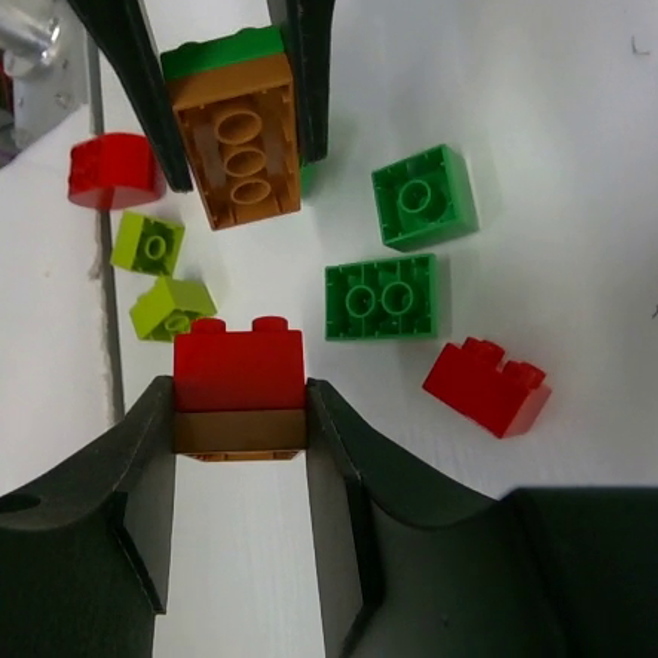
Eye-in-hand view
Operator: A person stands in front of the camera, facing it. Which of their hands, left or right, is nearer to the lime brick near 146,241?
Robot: right
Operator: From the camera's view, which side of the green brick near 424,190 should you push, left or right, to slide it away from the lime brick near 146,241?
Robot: left
